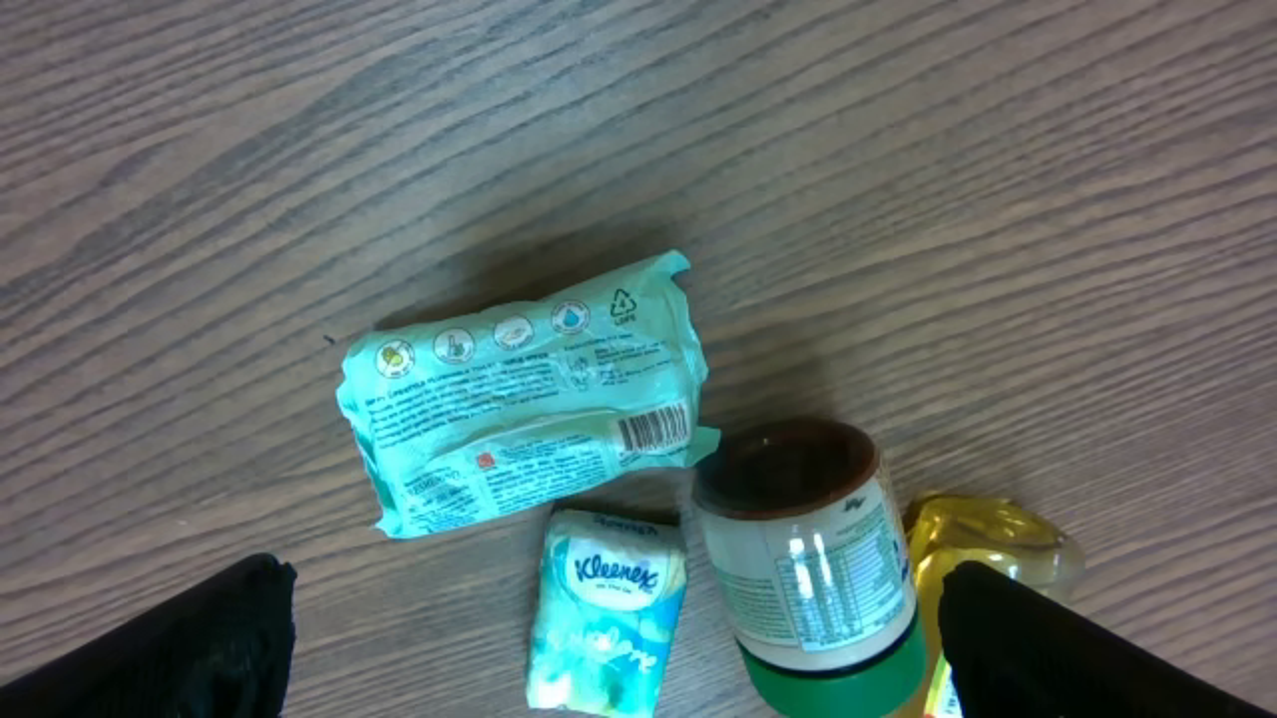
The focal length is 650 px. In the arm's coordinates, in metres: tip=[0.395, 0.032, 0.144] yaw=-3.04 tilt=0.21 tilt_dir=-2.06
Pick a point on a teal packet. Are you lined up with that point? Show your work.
Teal packet: pixel (521, 399)
Going straight down, the gripper lands at: (591, 365)
Offset right in the image ≈ -0.023 m
Offset up in the image ≈ -0.011 m
Image right, in the arm's axes = (cos(yaw), sin(yaw)) = (cos(-3.04), sin(-3.04)) = (-0.995, -0.101)
Image up, in the arm's axes = (-sin(yaw), cos(yaw)) = (0.101, -0.995)
Move = offset right × image right + offset up × image up = -0.023 × (-0.995, -0.101) + (-0.011) × (0.101, -0.995) = (0.022, 0.013) m
Goal = tip + move = (0.395, 0.032) + (0.022, 0.013) = (0.417, 0.045) m
Distance to move = √(0.022² + 0.013²) = 0.026 m
Lined up (within 0.02 m)? 0.026 ≥ 0.02, so no
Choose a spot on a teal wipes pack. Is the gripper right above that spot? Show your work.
Teal wipes pack: pixel (613, 569)
Going straight down, the gripper lands at: (591, 365)
Offset right in the image ≈ 0.007 m
Offset up in the image ≈ -0.074 m
Image right, in the arm's axes = (cos(yaw), sin(yaw)) = (cos(-3.04), sin(-3.04)) = (-0.995, -0.101)
Image up, in the arm's axes = (-sin(yaw), cos(yaw)) = (0.101, -0.995)
Move = offset right × image right + offset up × image up = 0.007 × (-0.995, -0.101) + (-0.074) × (0.101, -0.995) = (-0.014, 0.073) m
Goal = tip + move = (0.395, 0.032) + (-0.014, 0.073) = (0.381, 0.105) m
Distance to move = √((-0.014)² + 0.073²) = 0.074 m
Lined up (within 0.02 m)? 0.074 ≥ 0.02, so no
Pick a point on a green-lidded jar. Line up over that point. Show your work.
Green-lidded jar: pixel (795, 505)
Going straight down, the gripper lands at: (591, 365)
Offset right in the image ≈ 0.060 m
Offset up in the image ≈ -0.034 m
Image right, in the arm's axes = (cos(yaw), sin(yaw)) = (cos(-3.04), sin(-3.04)) = (-0.995, -0.101)
Image up, in the arm's axes = (-sin(yaw), cos(yaw)) = (0.101, -0.995)
Move = offset right × image right + offset up × image up = 0.060 × (-0.995, -0.101) + (-0.034) × (0.101, -0.995) = (-0.063, 0.028) m
Goal = tip + move = (0.395, 0.032) + (-0.063, 0.028) = (0.332, 0.060) m
Distance to move = √((-0.063)² + 0.028²) = 0.069 m
Lined up before the move (within 0.02 m)? 0.069 ≥ 0.02, so no
